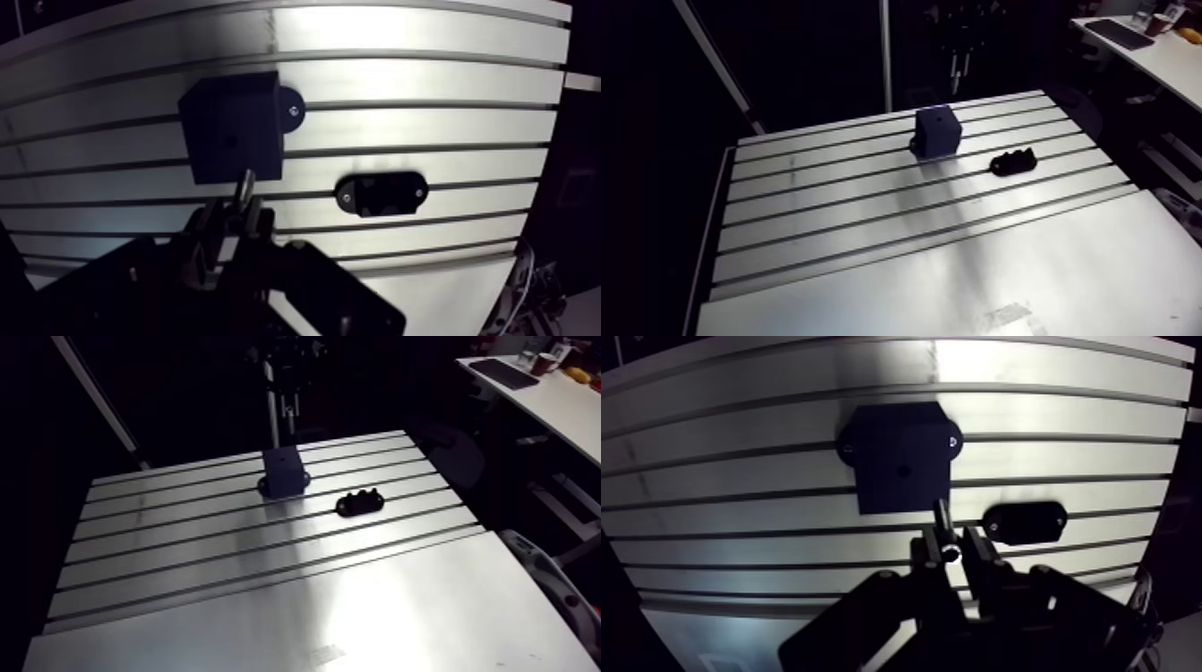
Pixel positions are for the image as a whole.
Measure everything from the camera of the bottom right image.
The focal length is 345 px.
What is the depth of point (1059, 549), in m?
0.400
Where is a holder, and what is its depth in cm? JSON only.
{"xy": [1023, 522], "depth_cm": 35.1}
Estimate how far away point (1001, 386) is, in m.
0.299
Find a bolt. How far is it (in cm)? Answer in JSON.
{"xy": [942, 519], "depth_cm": 18.8}
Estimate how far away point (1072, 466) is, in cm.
33.6
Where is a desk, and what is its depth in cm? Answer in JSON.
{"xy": [735, 506], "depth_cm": 35.8}
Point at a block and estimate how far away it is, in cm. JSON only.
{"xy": [901, 456], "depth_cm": 25.6}
